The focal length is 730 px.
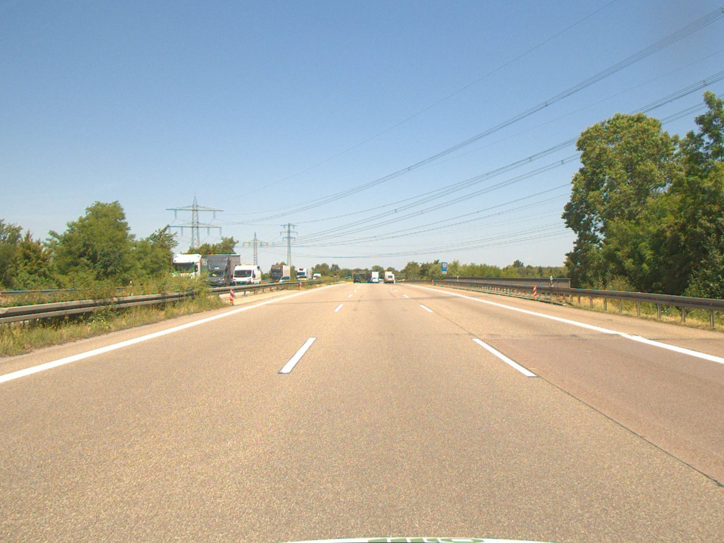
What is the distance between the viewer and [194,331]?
1925 cm

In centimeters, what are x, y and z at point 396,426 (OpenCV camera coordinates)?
(34, 148, 733)

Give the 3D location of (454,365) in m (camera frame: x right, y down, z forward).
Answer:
(1.55, 1.51, 12.24)

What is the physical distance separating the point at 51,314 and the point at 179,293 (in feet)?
36.9

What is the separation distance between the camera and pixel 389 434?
7.12 meters

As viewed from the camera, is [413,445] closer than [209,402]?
Yes

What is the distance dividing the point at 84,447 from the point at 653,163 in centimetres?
5413

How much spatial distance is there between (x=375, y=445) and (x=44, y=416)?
12.3 feet

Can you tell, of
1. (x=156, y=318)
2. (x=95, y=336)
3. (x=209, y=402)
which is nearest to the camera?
(x=209, y=402)

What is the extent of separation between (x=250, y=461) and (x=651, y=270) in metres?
34.2

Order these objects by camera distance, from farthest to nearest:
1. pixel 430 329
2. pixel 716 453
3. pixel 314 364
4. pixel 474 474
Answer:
1. pixel 430 329
2. pixel 314 364
3. pixel 716 453
4. pixel 474 474

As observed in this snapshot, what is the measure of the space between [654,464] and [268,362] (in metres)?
7.84

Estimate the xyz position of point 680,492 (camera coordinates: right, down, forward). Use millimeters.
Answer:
(2253, 1492, 5108)

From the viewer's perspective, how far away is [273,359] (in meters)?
13.0

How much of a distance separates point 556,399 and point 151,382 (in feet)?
18.1

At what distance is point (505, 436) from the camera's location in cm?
694

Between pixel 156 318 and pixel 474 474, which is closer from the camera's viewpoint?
pixel 474 474

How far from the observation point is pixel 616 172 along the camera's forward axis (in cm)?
5295

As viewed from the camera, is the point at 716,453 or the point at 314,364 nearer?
the point at 716,453

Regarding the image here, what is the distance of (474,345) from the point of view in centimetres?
1562

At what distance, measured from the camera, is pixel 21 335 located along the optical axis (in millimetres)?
15302

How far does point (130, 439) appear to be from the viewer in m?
6.73

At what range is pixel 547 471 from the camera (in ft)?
18.5
